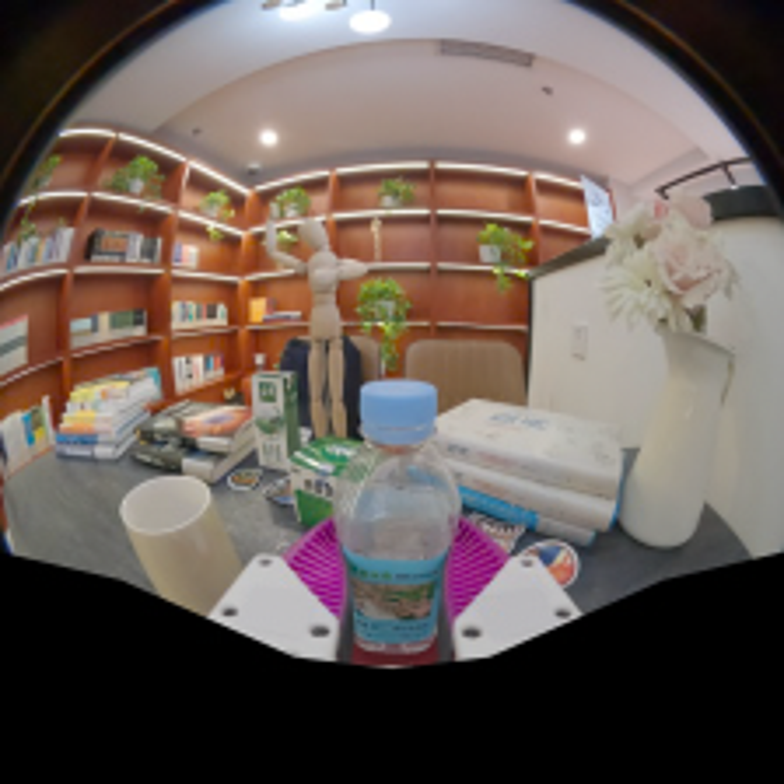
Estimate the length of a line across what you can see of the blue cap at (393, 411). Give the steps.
True size ≈ 2.7 cm
Edge pixels: (362, 411), (435, 411)
Size in the image = 435 - 362 = 73 px
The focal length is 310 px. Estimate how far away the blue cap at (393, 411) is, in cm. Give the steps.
Depth = focal length * true size / size in the image = 310 * 2.7 / 73 = 11.5 cm
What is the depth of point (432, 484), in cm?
10.8
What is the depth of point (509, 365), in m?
0.97
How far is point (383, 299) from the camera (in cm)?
215.2
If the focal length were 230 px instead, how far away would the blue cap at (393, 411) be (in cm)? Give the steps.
Depth = focal length * true size / size in the image = 230 * 2.7 / 73 = 8.5 cm
